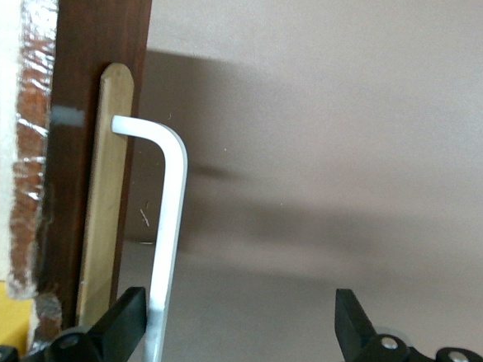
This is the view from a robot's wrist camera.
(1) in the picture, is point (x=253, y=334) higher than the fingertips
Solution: No.
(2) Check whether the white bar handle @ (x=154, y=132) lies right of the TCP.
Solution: No.
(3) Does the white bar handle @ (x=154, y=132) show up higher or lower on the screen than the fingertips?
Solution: Higher.
